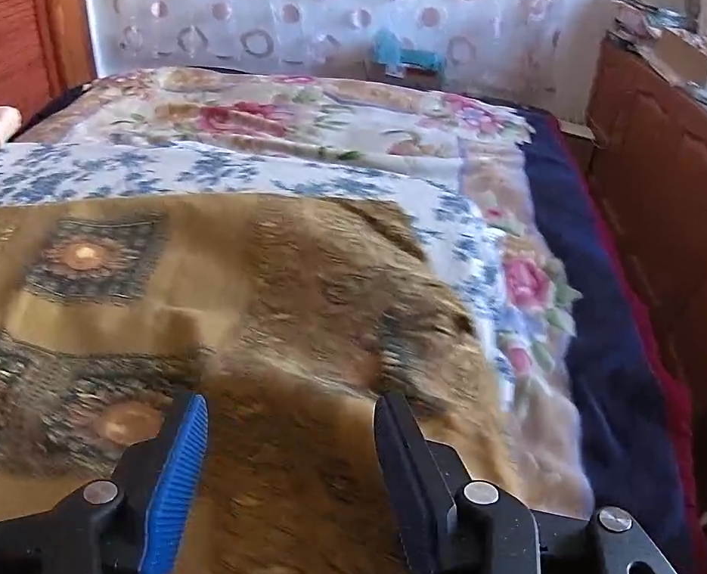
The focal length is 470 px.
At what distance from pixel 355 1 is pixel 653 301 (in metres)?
1.751

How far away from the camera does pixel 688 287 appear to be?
3.922ft

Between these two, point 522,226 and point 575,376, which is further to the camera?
point 522,226

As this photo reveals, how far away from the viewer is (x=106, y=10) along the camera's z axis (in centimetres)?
182.2

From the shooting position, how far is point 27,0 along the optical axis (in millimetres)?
858

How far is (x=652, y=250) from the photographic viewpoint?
142.4cm

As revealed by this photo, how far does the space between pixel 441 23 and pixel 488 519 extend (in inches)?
88.83

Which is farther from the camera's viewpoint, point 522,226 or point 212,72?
point 212,72

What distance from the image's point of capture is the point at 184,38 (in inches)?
77.13

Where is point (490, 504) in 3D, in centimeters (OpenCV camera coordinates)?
(2.6, 3.9, 7.6)

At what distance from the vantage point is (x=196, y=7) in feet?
6.072

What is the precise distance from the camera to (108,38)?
1927 mm

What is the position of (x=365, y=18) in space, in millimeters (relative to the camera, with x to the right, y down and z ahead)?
(91, -1239, 1906)

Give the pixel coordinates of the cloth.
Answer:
(52, 316)

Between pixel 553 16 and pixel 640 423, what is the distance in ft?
6.573

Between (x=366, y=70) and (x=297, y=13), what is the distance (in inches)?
16.80

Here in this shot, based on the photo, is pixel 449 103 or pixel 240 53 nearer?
pixel 449 103

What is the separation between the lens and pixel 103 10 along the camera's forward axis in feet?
5.978
